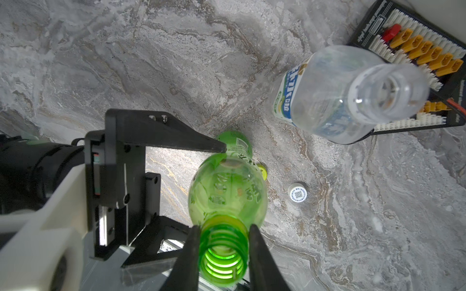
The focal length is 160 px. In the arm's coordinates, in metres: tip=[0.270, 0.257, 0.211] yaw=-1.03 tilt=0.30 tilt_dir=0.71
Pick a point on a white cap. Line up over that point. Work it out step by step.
White cap: pixel (296, 190)
Spot straight below the gripper: (226, 235)
Error right in the image ~ 0.115 m
Error up in the image ~ -0.060 m (measured parallel to the ground, though from here the point appears above the landing spot)
Image right, in the arm's axes = (cos(yaw), sin(yaw)) = (cos(-1.03), sin(-1.03)) = (0.515, -0.857)
Image up, in the arm's axes = (-sin(yaw), cos(yaw)) = (0.857, 0.515)
Move = error right * image right + error up * image up = 0.115 * (0.515, -0.857) + (-0.060) * (0.857, 0.515) = (0.008, -0.129) m
Target = tip + move = (0.270, 0.257) + (0.008, -0.129) = (0.278, 0.128) m
Distance to move = sqrt(0.008**2 + (-0.129)**2) = 0.129 m
Lined up before moving (within 0.02 m)? 0.129 >= 0.02, so no
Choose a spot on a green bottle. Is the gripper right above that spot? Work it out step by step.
Green bottle: pixel (227, 224)
Spot straight below the gripper: (226, 235)
Error right in the image ~ 0.000 m
Error up in the image ~ 0.010 m
Image right, in the arm's axes = (cos(yaw), sin(yaw)) = (cos(-1.03), sin(-1.03)) = (0.515, -0.857)
Image up, in the arm's axes = (-sin(yaw), cos(yaw)) = (0.857, 0.515)
Move = error right * image right + error up * image up = 0.000 * (0.515, -0.857) + 0.010 * (0.857, 0.515) = (0.009, 0.005) m
Target = tip + move = (0.270, 0.257) + (0.009, 0.005) = (0.279, 0.262) m
Distance to move = sqrt(0.009**2 + 0.005**2) = 0.010 m
Lined up (within 0.02 m)? 0.010 < 0.02, so yes
